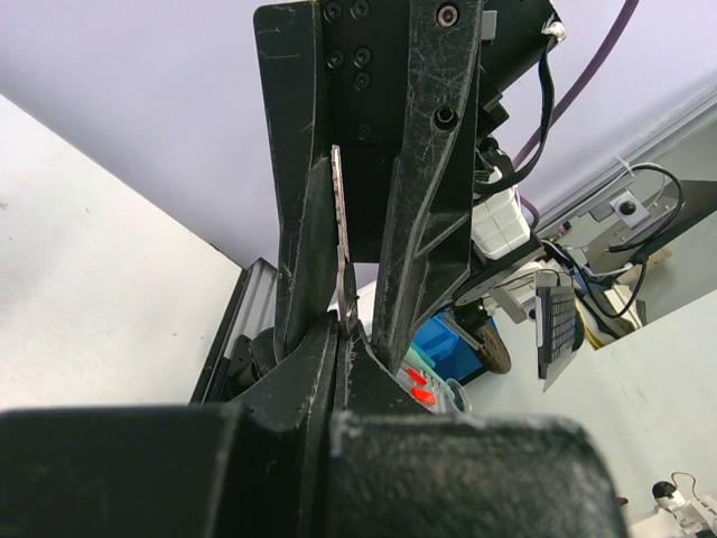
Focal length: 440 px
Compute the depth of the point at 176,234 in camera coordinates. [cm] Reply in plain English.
The point at 176,234 lies at roughly 73.8 cm from the camera.
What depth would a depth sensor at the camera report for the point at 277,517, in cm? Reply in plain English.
The estimated depth of the point at 277,517 from the camera is 5.3 cm.
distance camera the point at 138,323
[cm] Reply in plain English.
The depth of the point at 138,323 is 58.2 cm.
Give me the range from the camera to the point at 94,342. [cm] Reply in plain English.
The distance from the camera to the point at 94,342 is 52.3 cm.
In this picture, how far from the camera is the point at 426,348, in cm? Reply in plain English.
Measured from the camera, the point at 426,348 is 116.8 cm away.
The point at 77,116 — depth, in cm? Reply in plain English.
The distance between the camera and the point at 77,116 comes out to 70.7 cm.
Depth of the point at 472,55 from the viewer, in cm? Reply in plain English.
Along the camera's viewing axis, the point at 472,55 is 13.3 cm out.
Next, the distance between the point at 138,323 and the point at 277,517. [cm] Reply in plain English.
The direct distance between the point at 138,323 and the point at 277,517 works out to 60.0 cm.
